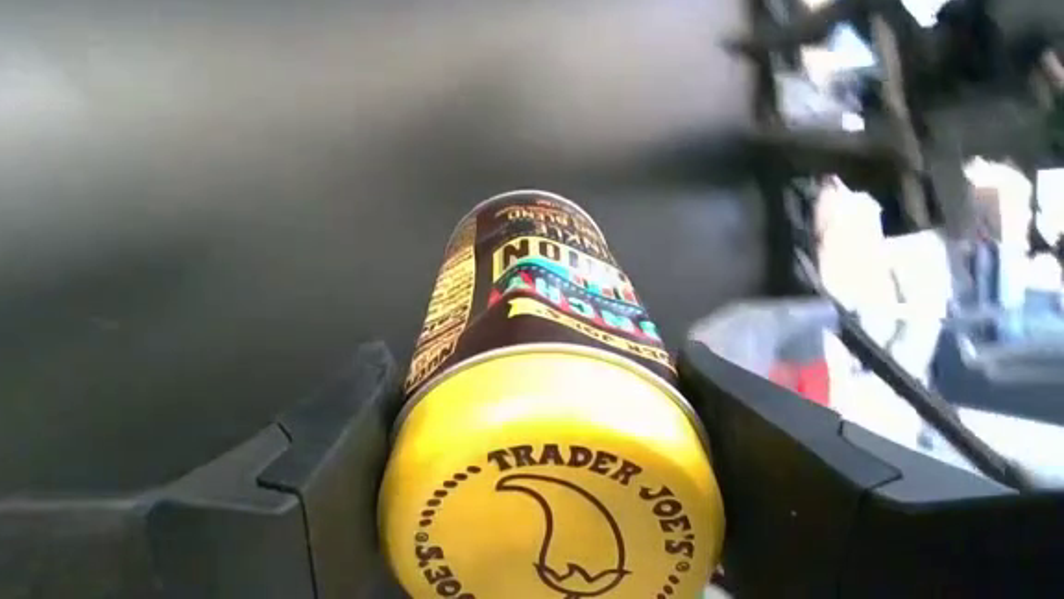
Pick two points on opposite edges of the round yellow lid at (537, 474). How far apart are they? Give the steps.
Real span ≈ 4.2 cm
Opposite edges: (386, 474), (712, 474)
Span in pixels = 712 − 386 = 326 px
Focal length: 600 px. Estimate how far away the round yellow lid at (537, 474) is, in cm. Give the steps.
Depth = focal length × real span ÷ span in pixels = 600 × 4.2 ÷ 326 = 7.7 cm
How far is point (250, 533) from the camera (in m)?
0.048
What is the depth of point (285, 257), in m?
0.309
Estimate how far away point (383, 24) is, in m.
0.334
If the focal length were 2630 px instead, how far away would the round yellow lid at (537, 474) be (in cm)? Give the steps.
Depth = focal length × real span ÷ span in pixels = 2630 × 4.2 ÷ 326 = 33.9 cm
